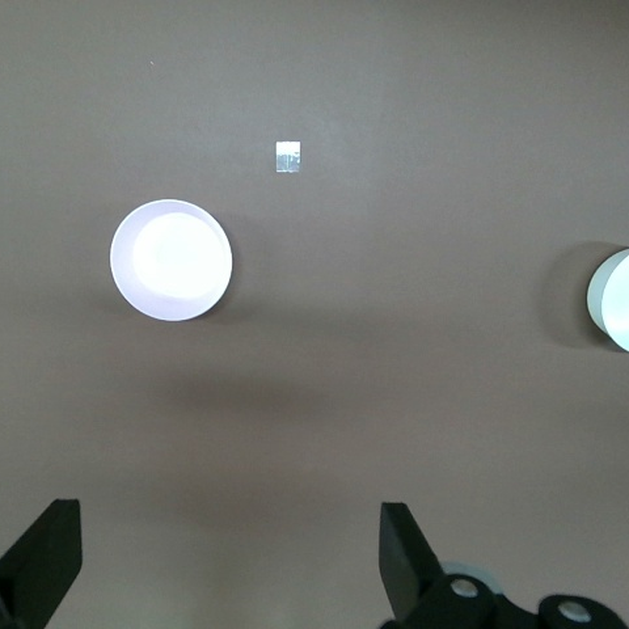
Question: The small white square stays where it is. Does the white bowl seen at (x=169, y=252) need to be moved left or right to reach it?
(A) left (B) right
Answer: B

Question: Would the fingertips go beyond being level with the white bowl seen at (x=169, y=252) if the gripper moved 67 centimeters the way it points?
(A) Yes (B) No
Answer: A

Question: When the small white square is moved to the white bowl seen at (x=169, y=252), is the motion up or down in the image?
(A) up (B) down
Answer: B

